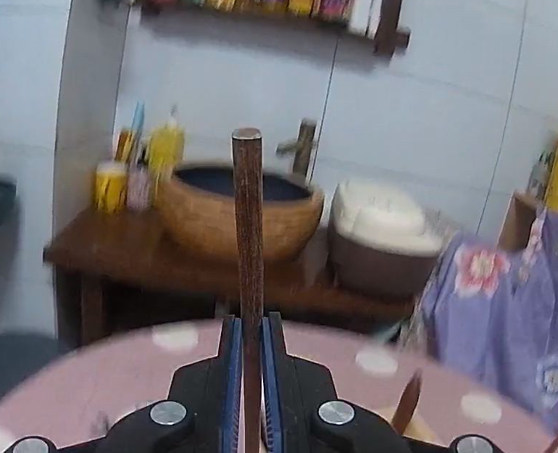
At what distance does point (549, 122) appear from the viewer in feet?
4.190

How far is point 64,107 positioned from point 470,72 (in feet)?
3.699

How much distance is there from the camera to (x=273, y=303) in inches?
34.76

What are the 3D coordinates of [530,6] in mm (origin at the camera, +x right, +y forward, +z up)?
(828, 1143, 697)

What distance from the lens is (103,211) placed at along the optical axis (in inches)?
42.44

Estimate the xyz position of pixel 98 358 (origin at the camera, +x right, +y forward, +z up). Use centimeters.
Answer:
(-24.6, 55.8, -18.4)

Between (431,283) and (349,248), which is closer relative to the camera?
(349,248)

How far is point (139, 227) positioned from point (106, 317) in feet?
0.754

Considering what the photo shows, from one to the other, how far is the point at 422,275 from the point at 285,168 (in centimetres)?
52.8

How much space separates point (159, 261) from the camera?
0.886m

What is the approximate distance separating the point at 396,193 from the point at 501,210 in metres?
0.607

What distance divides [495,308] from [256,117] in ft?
2.631

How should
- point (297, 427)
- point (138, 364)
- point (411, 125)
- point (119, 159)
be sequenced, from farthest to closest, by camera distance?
point (411, 125)
point (119, 159)
point (138, 364)
point (297, 427)

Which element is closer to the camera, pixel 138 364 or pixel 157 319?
pixel 138 364

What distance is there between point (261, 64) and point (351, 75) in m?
0.257

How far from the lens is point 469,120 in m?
1.265

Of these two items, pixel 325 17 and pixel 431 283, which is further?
pixel 325 17

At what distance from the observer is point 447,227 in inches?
44.61

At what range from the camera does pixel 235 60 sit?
1169mm

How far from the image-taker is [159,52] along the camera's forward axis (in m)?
1.146

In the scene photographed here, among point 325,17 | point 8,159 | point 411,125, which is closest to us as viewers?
point 8,159

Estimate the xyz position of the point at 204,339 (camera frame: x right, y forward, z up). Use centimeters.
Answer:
(-11.2, 65.9, -17.3)

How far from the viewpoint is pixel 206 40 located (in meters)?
1.146
